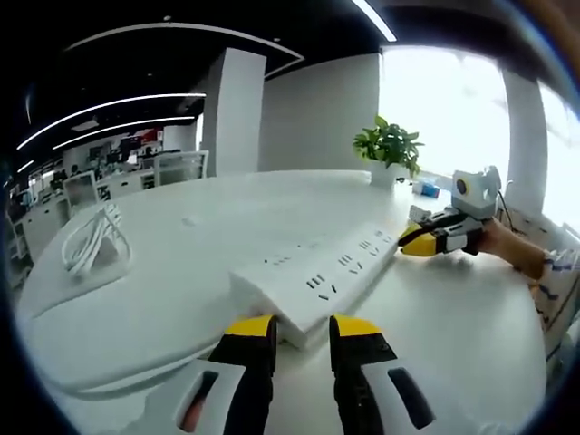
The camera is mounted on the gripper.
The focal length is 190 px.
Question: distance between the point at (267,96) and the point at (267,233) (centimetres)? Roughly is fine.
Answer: 388 centimetres

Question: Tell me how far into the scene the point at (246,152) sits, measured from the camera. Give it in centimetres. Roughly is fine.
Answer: 264 centimetres

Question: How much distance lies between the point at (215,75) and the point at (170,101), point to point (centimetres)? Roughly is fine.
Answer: 268 centimetres

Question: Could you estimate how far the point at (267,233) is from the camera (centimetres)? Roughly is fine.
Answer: 28 centimetres

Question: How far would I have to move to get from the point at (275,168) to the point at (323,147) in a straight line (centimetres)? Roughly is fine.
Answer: 116 centimetres

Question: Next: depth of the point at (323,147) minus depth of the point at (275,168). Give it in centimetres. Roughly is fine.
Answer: -83 centimetres

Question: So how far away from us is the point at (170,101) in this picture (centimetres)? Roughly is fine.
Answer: 332 centimetres

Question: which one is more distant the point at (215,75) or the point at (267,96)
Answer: the point at (267,96)

